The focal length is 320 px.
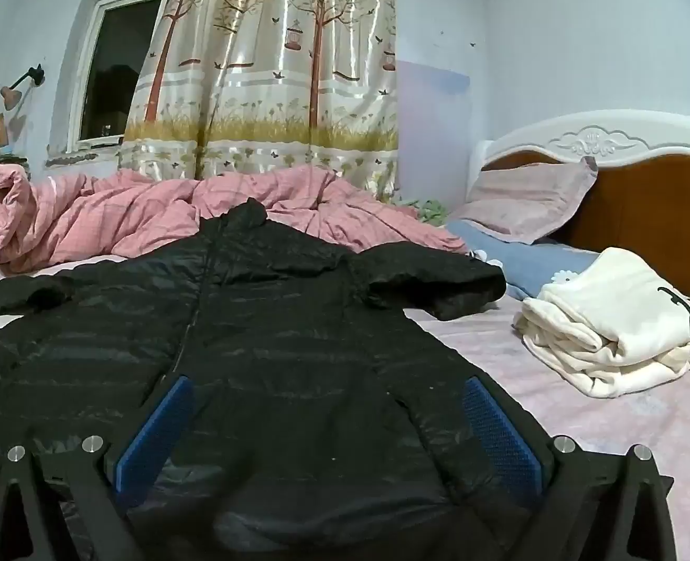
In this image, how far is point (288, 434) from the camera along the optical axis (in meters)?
0.18

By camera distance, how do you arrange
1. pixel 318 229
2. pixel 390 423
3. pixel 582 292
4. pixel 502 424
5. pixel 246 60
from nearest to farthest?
pixel 502 424, pixel 390 423, pixel 582 292, pixel 318 229, pixel 246 60

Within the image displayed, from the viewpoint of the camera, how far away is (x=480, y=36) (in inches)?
48.57

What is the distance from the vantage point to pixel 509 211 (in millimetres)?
794

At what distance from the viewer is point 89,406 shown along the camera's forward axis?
156 millimetres

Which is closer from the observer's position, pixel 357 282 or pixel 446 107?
pixel 357 282

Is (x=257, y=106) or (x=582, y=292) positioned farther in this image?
(x=257, y=106)

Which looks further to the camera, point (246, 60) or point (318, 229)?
point (246, 60)

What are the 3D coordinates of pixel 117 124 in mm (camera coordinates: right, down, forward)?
(-1167, -813, 1213)

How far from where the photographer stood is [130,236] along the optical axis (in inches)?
24.22

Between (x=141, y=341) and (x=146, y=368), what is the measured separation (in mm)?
54

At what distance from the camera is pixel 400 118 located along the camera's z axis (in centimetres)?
131.5

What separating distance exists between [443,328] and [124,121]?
173.4 centimetres

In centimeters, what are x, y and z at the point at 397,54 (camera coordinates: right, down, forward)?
(25.7, -105.2, 122.2)

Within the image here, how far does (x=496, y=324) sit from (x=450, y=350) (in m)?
0.16

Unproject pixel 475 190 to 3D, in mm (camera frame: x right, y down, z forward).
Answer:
(526, -357, 1182)

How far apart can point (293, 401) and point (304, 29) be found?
1380mm

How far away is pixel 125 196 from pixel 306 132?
78.9 centimetres

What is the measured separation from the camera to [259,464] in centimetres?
14.9

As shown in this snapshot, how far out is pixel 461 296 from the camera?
0.45 m

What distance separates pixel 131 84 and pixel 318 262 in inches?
62.33

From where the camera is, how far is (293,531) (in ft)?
0.35

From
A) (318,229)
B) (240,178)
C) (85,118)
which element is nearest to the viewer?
(318,229)
